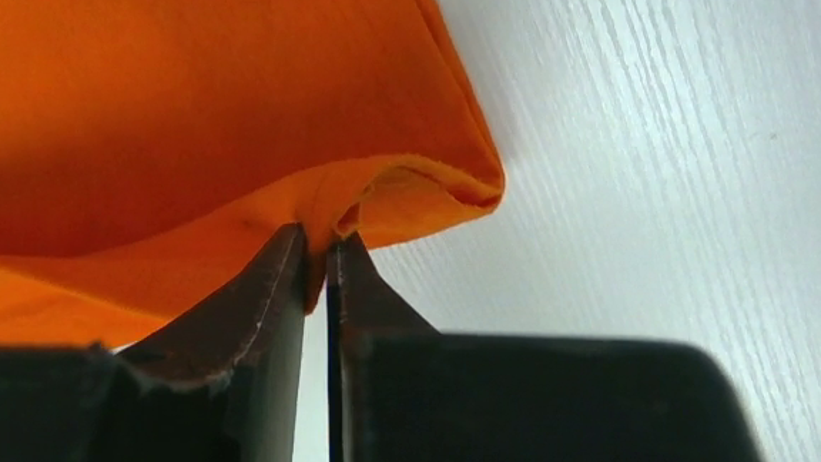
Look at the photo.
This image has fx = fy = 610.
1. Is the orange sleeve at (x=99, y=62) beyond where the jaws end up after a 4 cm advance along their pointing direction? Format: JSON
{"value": true}
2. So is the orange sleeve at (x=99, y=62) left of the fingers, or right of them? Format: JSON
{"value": "left"}
